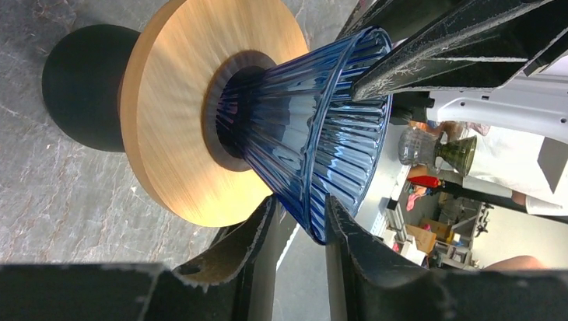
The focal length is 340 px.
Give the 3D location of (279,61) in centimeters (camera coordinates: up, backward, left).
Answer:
(5.3, -18.2, 0.2)

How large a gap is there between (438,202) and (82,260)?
6206 millimetres

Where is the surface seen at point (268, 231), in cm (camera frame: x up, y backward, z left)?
(-2.1, -10.2, 0.4)

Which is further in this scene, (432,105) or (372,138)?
(432,105)

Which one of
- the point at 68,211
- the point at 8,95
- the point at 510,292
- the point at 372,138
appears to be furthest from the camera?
the point at 68,211

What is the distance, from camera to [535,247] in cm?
423.4

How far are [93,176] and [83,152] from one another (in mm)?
20

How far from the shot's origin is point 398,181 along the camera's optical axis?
0.950 meters

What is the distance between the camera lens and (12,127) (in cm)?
21.7

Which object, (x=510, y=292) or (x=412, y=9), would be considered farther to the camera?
(x=412, y=9)

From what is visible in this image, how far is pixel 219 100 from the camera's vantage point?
6.05 inches

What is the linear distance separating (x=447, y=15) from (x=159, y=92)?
0.117 metres

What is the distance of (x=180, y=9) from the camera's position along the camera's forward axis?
5.04 inches

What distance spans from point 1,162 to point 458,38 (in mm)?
263

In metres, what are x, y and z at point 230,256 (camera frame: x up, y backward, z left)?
(-0.023, -0.081, 0.013)

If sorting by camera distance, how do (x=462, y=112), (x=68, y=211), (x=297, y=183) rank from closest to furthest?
(x=297, y=183)
(x=68, y=211)
(x=462, y=112)

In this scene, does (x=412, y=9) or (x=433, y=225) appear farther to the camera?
(x=433, y=225)

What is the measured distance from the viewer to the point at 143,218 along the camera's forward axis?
1.005 feet

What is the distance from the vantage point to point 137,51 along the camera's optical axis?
127 millimetres

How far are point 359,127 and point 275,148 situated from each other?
0.065 meters

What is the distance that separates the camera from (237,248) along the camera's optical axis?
3.41 inches

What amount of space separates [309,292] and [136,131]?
56.5 centimetres

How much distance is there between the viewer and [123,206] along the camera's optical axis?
28.8 centimetres
